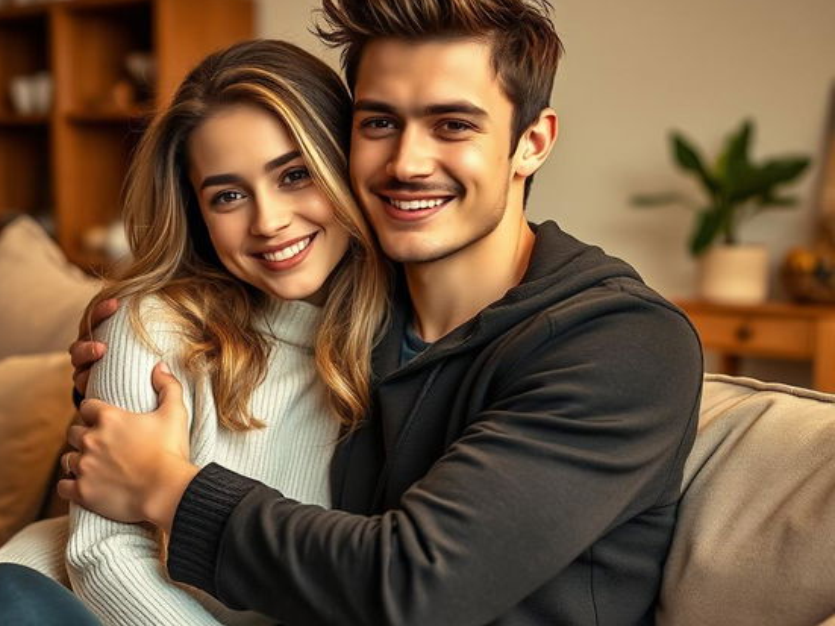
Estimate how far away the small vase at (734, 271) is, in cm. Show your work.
Endpoints: (698, 274), (769, 274)
Real span ≈ 18.8 cm
Apparent span = 769 - 698 = 71 px
Focal length ≈ 1320 px
Depth = focal length * real span / apparent span = 1320 * 18.8 / 71 = 349.5 cm
